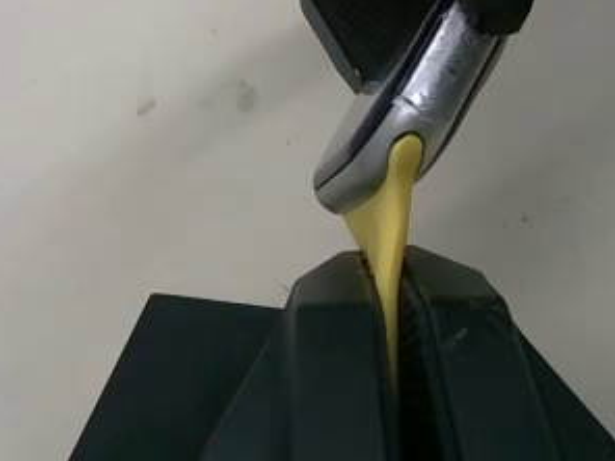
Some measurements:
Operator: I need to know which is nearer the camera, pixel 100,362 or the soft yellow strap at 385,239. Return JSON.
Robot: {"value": "soft yellow strap at 385,239"}
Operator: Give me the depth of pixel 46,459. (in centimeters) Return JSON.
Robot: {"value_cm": 25.3}
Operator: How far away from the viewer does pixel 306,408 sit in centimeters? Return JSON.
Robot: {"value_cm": 6.5}
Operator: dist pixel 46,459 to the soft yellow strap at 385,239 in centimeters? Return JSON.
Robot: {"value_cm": 20.2}
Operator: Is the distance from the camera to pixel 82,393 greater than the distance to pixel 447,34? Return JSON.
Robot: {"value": true}
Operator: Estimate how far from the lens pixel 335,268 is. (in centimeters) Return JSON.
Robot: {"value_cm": 8.4}
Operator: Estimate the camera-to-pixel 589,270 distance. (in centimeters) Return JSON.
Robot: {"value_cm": 19.0}
